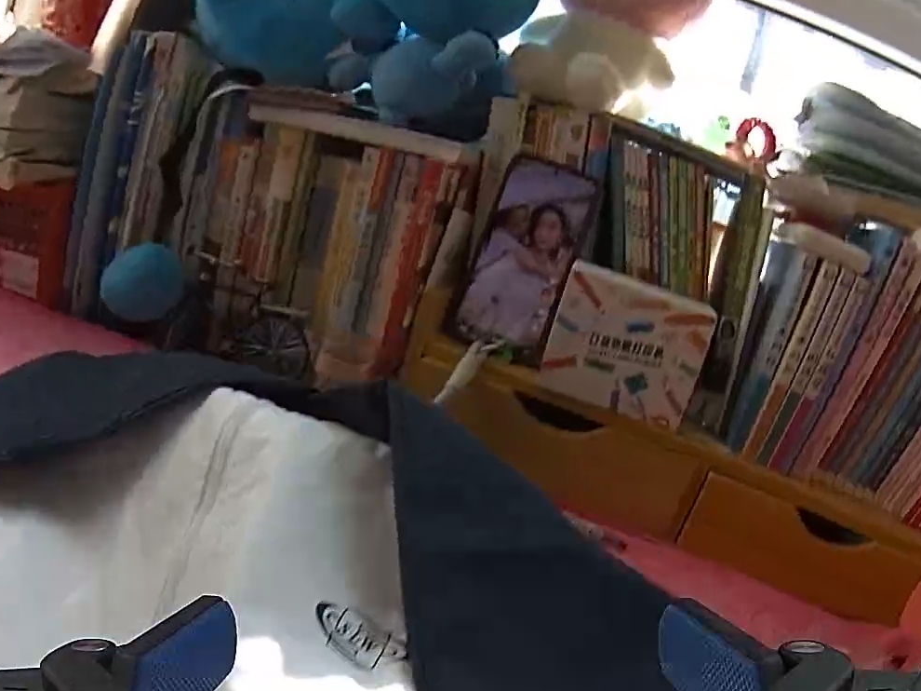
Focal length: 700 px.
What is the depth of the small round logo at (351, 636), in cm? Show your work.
Physical size ≈ 3.8 cm
Edge pixels: (316, 616), (398, 663)
Apparent size = √((398 − 316)² + (663 − 616)²) = 95 px
Depth = focal length × physical size ÷ apparent size = 700 × 3.8 ÷ 95 = 28.0 cm
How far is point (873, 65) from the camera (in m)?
0.53
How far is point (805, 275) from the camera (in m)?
0.47
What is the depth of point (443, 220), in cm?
53.2
